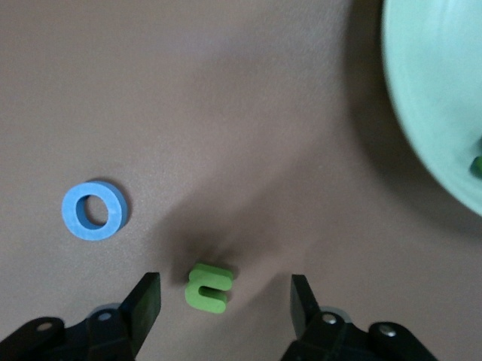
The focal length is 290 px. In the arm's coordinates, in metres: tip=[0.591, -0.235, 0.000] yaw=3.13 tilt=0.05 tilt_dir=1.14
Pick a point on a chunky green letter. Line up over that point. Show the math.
Chunky green letter: pixel (208, 286)
Spot straight below the gripper: (225, 293)
Gap right in the picture ≈ -0.008 m
Gap up in the picture ≈ 0.006 m
Picture right, in the arm's axes = (cos(yaw), sin(yaw)) = (cos(3.13), sin(3.13)) = (-1.000, 0.012)
Picture up, in the arm's axes = (-sin(yaw), cos(yaw)) = (-0.012, -1.000)
Move = gap right × picture right + gap up × picture up = -0.008 × (-1.000, 0.012) + 0.006 × (-0.012, -1.000) = (0.008, -0.006) m
Goal = tip + move = (0.591, -0.235) + (0.008, -0.006) = (0.599, -0.241) m
Distance to move = √(0.008² + (-0.006)²) = 0.010 m
Lined up to begin with (within 0.02 m)? 0.010 < 0.02, so yes
